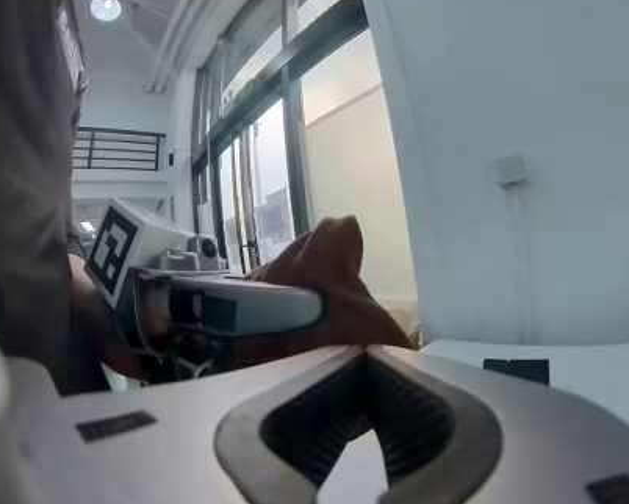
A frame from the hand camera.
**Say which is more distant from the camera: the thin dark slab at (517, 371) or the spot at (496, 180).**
The spot at (496, 180)

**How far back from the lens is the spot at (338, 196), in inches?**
54.1 in

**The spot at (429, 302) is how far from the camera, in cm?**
73.4 cm

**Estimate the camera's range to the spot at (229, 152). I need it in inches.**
90.7 in

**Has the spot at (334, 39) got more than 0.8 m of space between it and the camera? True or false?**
True

